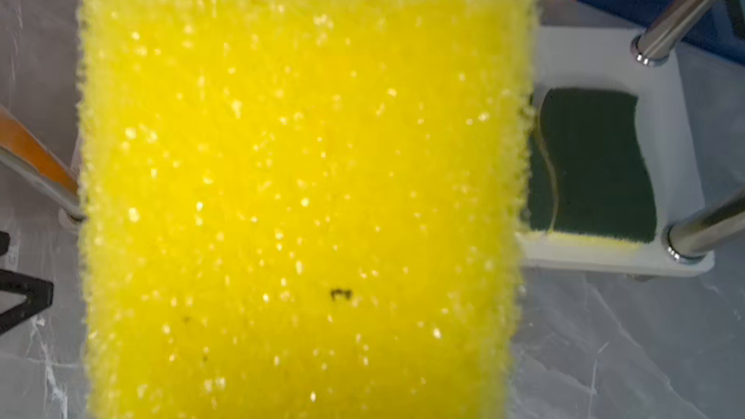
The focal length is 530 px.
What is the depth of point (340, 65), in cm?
8.2
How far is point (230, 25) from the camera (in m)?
0.083
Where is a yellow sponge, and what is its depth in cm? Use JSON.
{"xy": [307, 218], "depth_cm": 8.4}
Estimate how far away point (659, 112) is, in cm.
43.1
